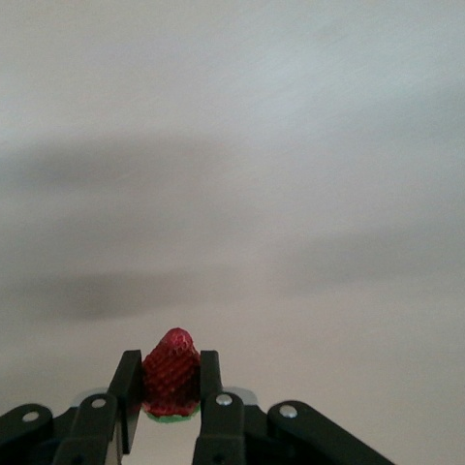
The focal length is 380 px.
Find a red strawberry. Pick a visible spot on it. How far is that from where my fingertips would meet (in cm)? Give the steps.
Where the fingertips would meet: pixel (170, 370), depth ≈ 16.4 cm
Red strawberry: pixel (171, 365), depth ≈ 15.1 cm
Forward = object depth - fingertip depth = 15.1 - 16.4 = -1.3 cm
Right of the fingertips ≈ 0.1 cm
Down from the fingertips ≈ -0.7 cm
Distance = √(forward² + right² + down²) = √((-1.3)² + 0.1² + (-0.7)²) = 1.5 cm
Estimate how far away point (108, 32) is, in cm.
23.4
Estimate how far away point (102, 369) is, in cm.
30.9
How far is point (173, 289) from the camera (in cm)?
28.7
